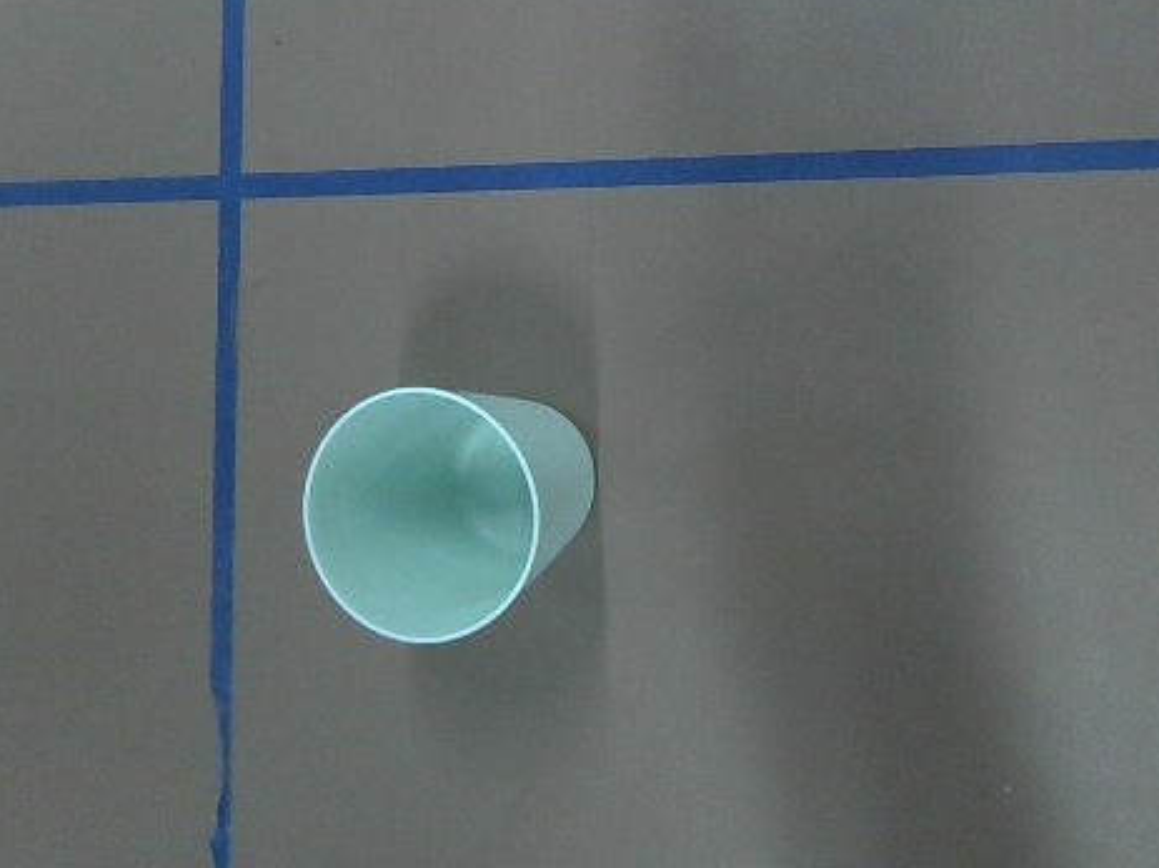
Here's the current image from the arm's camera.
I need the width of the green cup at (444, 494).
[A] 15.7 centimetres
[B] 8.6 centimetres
B

